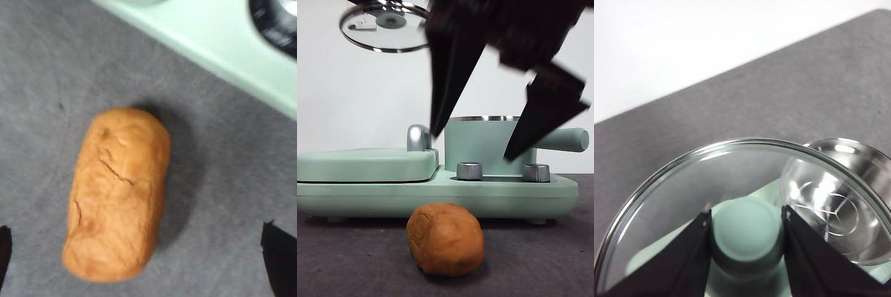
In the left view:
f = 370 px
The span of the potato at pixel [118, 192] from edge to edge is 4.8 cm.
Tip to tip, the potato at pixel [118, 192] measures about 8.9 cm.
